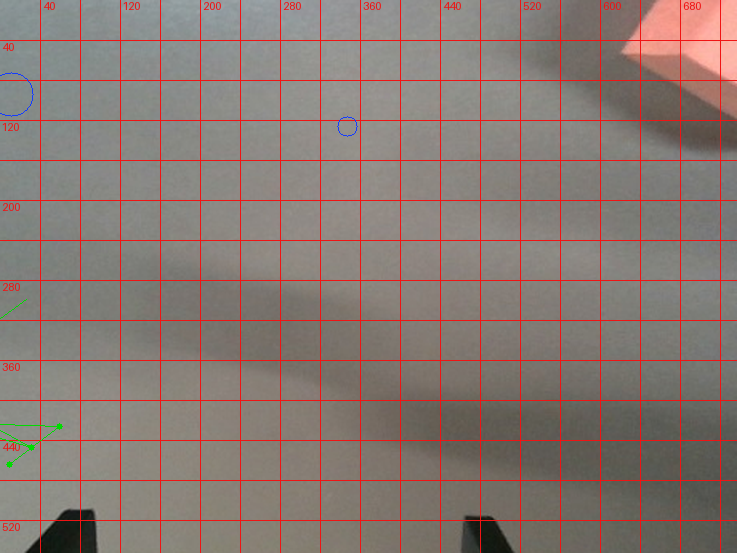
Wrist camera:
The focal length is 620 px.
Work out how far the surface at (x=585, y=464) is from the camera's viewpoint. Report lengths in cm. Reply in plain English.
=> 24.7 cm or so.
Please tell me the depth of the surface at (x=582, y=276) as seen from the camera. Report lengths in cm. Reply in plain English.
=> Looks like 22.3 cm.
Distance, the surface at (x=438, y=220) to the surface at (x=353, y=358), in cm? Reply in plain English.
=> Roughly 6.4 cm in a straight line.
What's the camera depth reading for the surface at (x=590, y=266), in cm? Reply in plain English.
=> I'd estimate 22.1 cm.
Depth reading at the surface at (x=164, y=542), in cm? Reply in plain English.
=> The camera is 29.4 cm from the surface at (x=164, y=542).
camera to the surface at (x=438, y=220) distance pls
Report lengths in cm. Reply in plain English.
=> Approximately 22.3 cm.
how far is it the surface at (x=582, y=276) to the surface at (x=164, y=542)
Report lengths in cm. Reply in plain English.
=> About 23.1 cm.
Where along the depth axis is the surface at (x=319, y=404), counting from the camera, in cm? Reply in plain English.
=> Maybe 25.5 cm.
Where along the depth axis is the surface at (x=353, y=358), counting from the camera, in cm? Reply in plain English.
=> Close to 24.6 cm.
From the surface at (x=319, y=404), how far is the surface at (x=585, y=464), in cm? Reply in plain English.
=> Somewhere around 10.8 cm.
